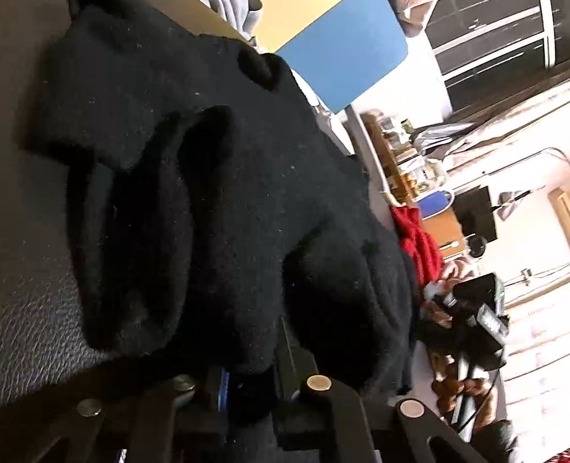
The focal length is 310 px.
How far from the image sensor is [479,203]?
7.509 ft

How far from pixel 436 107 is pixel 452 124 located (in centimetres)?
14.2

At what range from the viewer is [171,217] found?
108 millimetres

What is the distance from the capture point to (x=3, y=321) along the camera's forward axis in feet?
0.23

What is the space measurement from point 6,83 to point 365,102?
5.195 ft

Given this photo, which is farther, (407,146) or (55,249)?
(407,146)

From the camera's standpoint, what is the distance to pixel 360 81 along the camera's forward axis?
1045mm

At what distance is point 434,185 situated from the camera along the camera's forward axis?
63.76 inches

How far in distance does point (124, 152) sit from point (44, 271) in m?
0.06

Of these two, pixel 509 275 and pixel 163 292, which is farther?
pixel 509 275

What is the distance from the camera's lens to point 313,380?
82 mm

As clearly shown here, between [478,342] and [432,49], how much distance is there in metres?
1.57

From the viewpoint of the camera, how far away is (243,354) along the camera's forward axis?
100mm

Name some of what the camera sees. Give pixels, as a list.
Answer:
- black garment (236, 213)
- window (514, 29)

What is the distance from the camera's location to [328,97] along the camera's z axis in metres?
1.06

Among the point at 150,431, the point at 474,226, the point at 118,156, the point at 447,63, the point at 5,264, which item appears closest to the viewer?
the point at 150,431

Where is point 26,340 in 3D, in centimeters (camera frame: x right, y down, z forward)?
(-9.0, 3.8, 7.4)

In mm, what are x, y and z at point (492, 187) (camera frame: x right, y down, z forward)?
(1690, -362, 2064)
